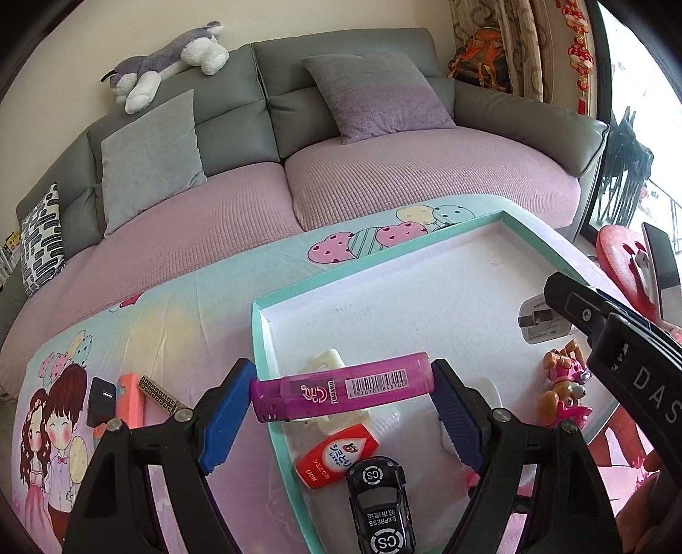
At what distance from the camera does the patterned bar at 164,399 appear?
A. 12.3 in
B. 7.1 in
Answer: B
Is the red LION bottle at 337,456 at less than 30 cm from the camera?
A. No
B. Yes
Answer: B
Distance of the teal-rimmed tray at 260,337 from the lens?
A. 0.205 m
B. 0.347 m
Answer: A
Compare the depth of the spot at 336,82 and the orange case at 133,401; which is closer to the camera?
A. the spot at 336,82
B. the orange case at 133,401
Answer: B
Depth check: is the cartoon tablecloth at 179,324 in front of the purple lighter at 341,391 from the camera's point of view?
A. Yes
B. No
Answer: B
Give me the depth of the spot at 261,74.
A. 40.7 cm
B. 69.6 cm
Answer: B
